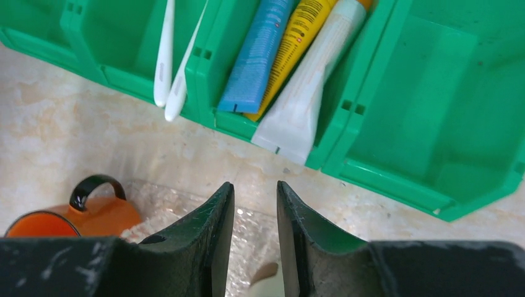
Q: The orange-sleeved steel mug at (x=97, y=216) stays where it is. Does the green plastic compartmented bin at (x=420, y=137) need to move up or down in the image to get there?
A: Down
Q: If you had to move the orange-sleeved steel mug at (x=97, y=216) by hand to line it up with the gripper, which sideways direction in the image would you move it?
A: Right
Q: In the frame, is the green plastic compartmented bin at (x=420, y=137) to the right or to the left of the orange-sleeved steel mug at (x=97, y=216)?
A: Right
